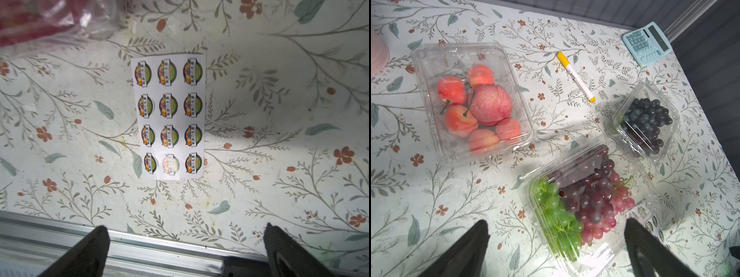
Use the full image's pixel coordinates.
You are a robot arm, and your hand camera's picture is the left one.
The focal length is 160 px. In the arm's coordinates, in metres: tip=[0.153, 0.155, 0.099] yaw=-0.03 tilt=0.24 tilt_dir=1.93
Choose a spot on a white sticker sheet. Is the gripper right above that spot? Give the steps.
White sticker sheet: pixel (169, 116)
Where the gripper would land: (198, 170)
Offset right in the picture ~ -0.031 m
Offset up in the picture ~ 0.055 m
Picture right, in the arm's axes = (cos(yaw), sin(yaw)) = (cos(-0.03), sin(-0.03)) = (1.000, -0.030)
Picture up, in the arm's axes = (-sin(yaw), cos(yaw)) = (0.030, 1.000)
Move = offset right * picture right + offset up * picture up = -0.031 * (1.000, -0.030) + 0.055 * (0.030, 1.000) = (-0.029, 0.056) m
New position = tip + move = (0.153, 0.155) + (-0.029, 0.056) = (0.124, 0.211) m
Distance to move = sqrt((-0.029)**2 + 0.056**2) = 0.063 m
Lined up (within 0.02 m)? 0.063 >= 0.02, so no
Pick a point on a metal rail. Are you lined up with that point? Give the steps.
Metal rail: pixel (140, 246)
Where the gripper would land: (198, 170)
Offset right in the picture ~ -0.077 m
Offset up in the picture ~ -0.110 m
Picture right, in the arm's axes = (cos(yaw), sin(yaw)) = (cos(-0.03), sin(-0.03)) = (1.000, -0.030)
Picture up, in the arm's axes = (-sin(yaw), cos(yaw)) = (0.030, 1.000)
Move = offset right * picture right + offset up * picture up = -0.077 * (1.000, -0.030) + (-0.110) * (0.030, 1.000) = (-0.080, -0.108) m
New position = tip + move = (0.153, 0.155) + (-0.080, -0.108) = (0.073, 0.047) m
Distance to move = sqrt((-0.080)**2 + (-0.108)**2) = 0.134 m
Lined up (within 0.02 m)? 0.134 >= 0.02, so no
